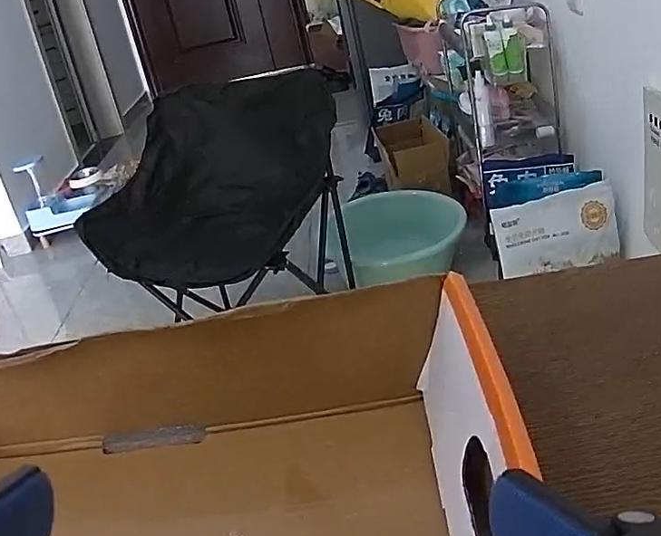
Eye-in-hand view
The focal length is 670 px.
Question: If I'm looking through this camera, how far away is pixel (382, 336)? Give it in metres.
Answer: Its depth is about 0.313 m.

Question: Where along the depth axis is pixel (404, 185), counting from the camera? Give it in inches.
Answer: Somewhere near 80.2 in.

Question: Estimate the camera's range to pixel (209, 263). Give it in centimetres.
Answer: Somewhere near 132.6 cm.

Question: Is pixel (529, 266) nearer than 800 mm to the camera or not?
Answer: No

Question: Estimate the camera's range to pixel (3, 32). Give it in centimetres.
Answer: Around 263.7 cm.

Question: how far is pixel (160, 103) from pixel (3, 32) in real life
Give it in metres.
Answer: Estimated: 1.611 m.

